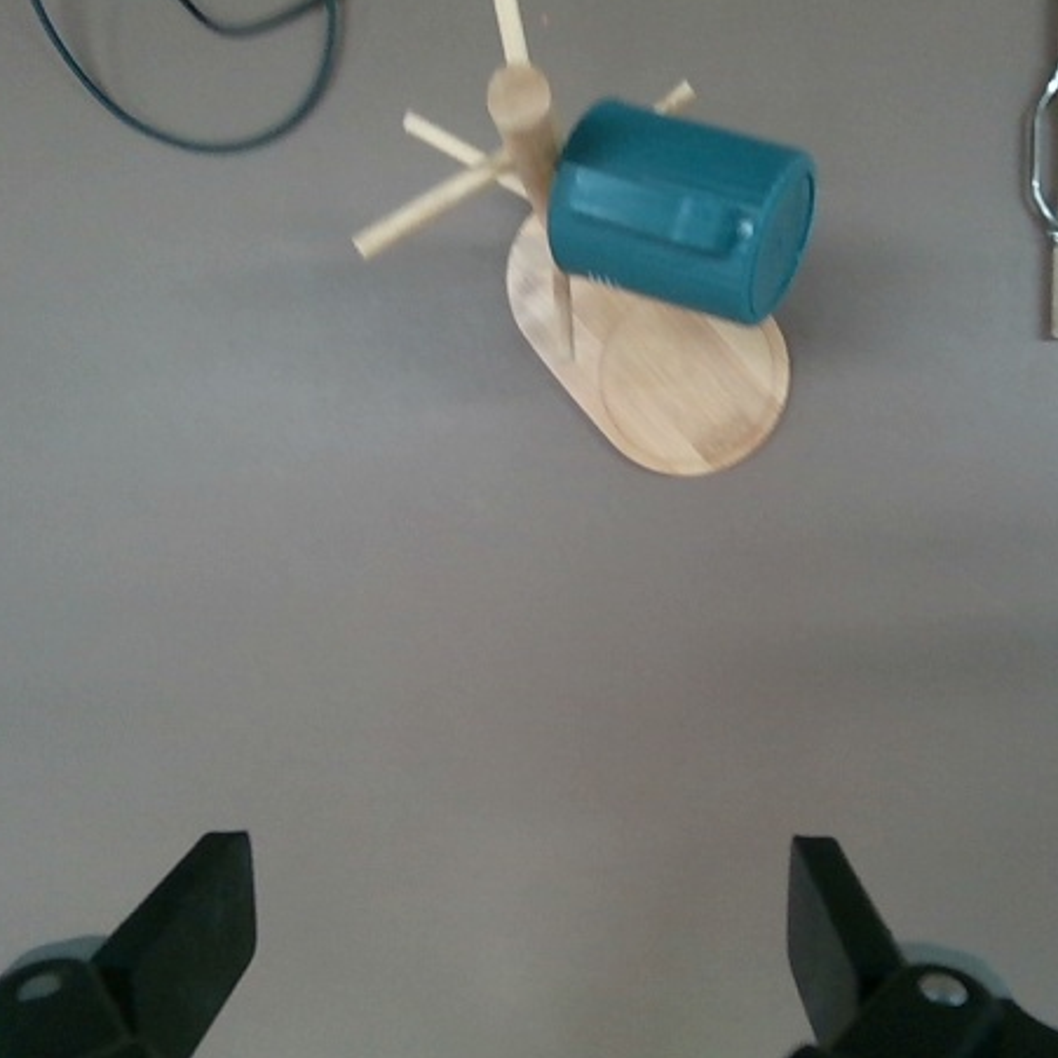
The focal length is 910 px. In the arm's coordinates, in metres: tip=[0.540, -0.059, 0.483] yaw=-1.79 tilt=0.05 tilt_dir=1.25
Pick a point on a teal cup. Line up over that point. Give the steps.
Teal cup: at (676, 209)
Where the gripper would land: (600, 577)
Offset right in the picture ~ 0.042 m
Offset up in the picture ~ 0.180 m
Picture right, in the arm's axes = (cos(yaw), sin(yaw)) = (cos(-1.79), sin(-1.79)) = (-0.217, -0.976)
Picture up, in the arm's axes = (-sin(yaw), cos(yaw)) = (0.976, -0.217)
Move = offset right * picture right + offset up * picture up = 0.042 * (-0.217, -0.976) + 0.180 * (0.976, -0.217) = (0.167, -0.080) m
Goal = tip + move = (0.540, -0.059) + (0.167, -0.080) = (0.707, -0.139) m
Distance to move = sqrt(0.167**2 + (-0.080)**2) = 0.185 m
Lined up already (within 0.02 m)? 0.185 >= 0.02, so no
